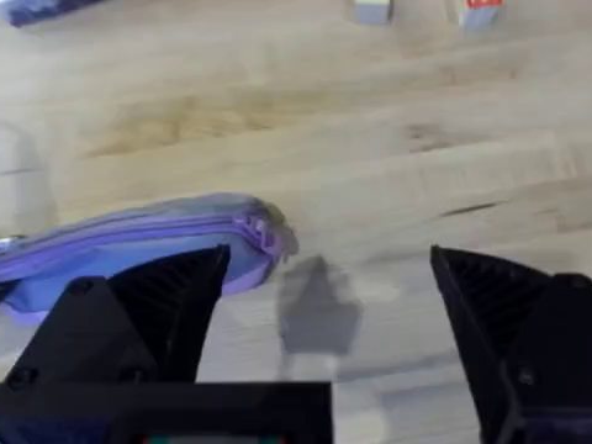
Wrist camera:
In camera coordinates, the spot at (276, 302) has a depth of 38 centimetres.
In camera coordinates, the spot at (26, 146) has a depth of 43 centimetres.
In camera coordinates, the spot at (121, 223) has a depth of 30 centimetres.
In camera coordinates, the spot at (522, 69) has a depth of 39 centimetres.
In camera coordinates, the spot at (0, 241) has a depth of 41 centimetres.
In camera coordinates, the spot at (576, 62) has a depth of 39 centimetres.
